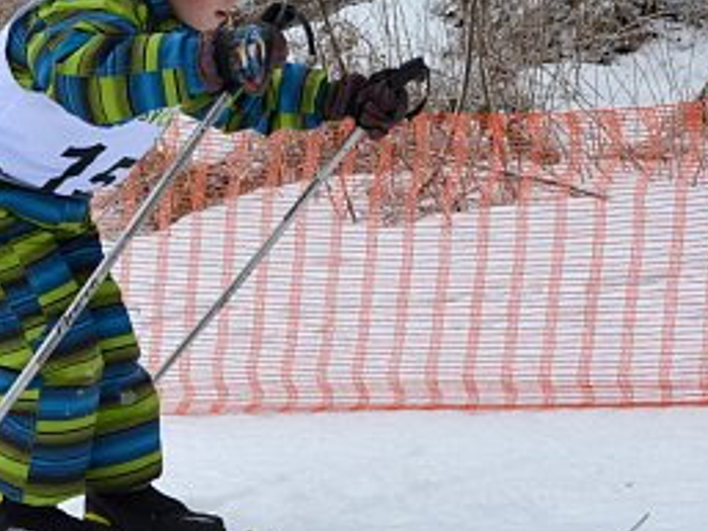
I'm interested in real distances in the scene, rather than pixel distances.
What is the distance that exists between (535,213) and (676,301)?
128 cm

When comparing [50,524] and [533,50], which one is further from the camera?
[533,50]

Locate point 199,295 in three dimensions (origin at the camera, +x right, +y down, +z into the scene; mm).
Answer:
(-694, 136, 6867)

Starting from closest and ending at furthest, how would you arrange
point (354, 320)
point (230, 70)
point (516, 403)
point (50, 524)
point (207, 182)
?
point (230, 70) → point (50, 524) → point (516, 403) → point (354, 320) → point (207, 182)

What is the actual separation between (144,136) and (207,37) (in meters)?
0.66

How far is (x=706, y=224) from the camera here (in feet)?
21.8

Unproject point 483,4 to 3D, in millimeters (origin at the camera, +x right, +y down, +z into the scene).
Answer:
(705, -1424, 8252)

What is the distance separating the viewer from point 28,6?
3.07 m

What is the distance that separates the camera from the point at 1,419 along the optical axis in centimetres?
311

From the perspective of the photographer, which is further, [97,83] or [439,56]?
[439,56]

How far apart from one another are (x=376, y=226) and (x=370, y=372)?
1.62 meters

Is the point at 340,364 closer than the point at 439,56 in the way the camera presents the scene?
Yes

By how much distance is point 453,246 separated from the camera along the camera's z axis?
268 inches

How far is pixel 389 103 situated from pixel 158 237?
4.39 metres

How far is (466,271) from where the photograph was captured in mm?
6560

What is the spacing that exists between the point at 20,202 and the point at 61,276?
191 mm

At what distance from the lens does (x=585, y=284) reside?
6221mm

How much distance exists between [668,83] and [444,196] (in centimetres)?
271

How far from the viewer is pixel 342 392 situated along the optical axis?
18.1 ft

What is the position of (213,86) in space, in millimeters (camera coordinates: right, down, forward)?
(-249, -318, 2706)

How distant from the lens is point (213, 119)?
309 centimetres

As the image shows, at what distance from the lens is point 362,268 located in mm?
6806

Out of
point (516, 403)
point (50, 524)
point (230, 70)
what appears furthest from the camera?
point (516, 403)
